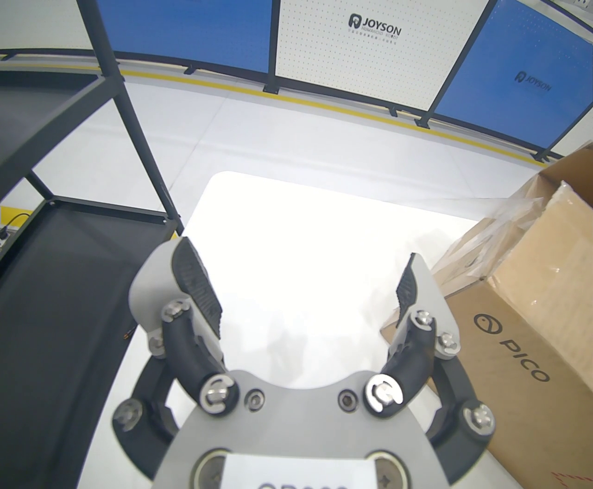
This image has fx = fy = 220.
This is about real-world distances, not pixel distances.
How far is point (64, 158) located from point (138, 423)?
70.3 in
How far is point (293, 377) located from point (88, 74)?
20.6 in
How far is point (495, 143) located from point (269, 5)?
95.6 in
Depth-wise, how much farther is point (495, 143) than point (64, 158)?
39.3 in
